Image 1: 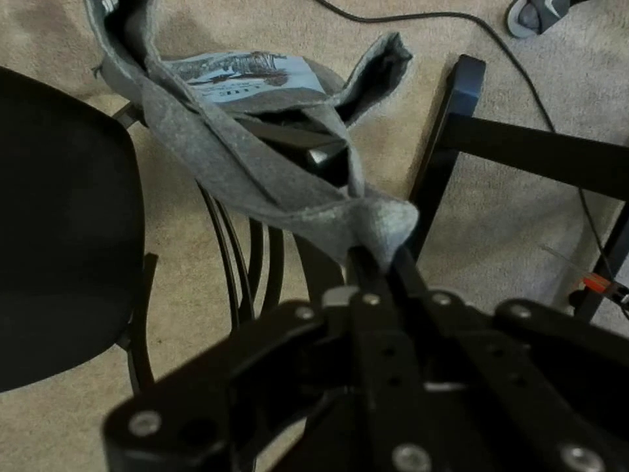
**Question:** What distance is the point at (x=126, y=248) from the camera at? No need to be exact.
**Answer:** approx. 26 inches

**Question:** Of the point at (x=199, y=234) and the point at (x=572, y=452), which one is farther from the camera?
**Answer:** the point at (x=199, y=234)

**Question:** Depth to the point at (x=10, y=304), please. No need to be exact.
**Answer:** approx. 24 inches

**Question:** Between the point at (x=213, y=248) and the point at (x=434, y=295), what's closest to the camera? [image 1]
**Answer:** the point at (x=434, y=295)

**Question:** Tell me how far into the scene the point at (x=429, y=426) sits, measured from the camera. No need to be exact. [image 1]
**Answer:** approx. 3 inches

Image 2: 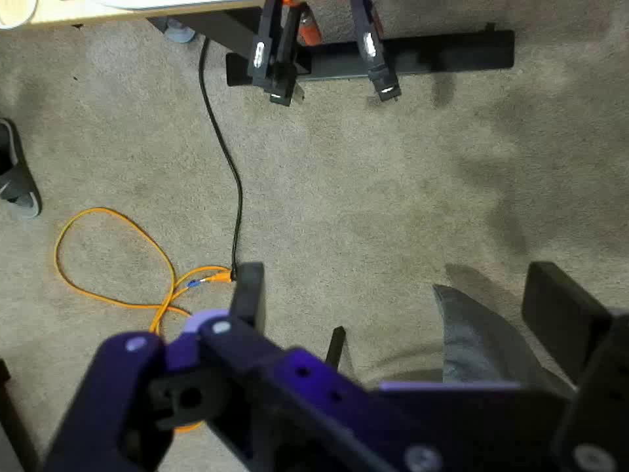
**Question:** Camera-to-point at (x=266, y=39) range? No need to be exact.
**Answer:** approx. 16 inches

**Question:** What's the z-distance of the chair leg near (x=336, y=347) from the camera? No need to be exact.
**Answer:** approx. 48 inches

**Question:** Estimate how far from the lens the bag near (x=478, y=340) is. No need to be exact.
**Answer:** approx. 29 inches

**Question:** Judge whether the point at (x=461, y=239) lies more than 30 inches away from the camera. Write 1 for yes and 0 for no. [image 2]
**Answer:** 1

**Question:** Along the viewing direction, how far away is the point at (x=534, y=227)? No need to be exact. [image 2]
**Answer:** approx. 47 inches

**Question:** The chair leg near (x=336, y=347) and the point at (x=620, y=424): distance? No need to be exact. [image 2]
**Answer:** approx. 46 inches

